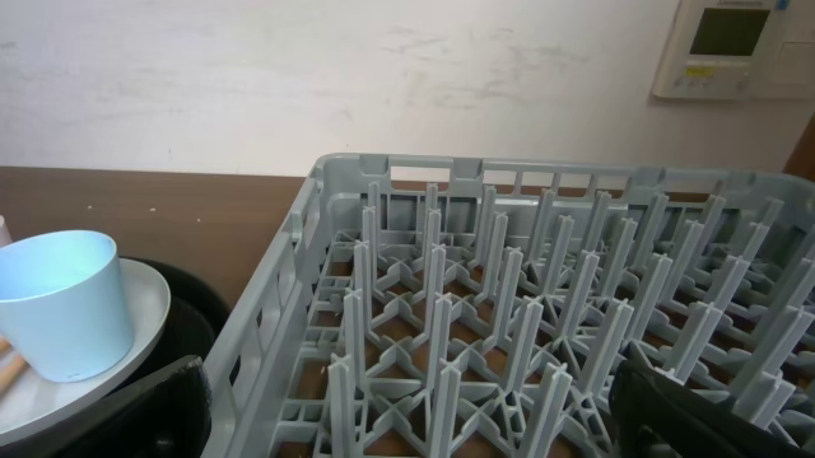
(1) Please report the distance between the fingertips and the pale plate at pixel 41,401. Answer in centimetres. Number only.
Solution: 30.8
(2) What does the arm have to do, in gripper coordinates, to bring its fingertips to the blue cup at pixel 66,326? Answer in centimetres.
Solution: left: 20.9, down: 8.9 and forward: 13.1
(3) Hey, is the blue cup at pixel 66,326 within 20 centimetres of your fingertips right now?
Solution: No.
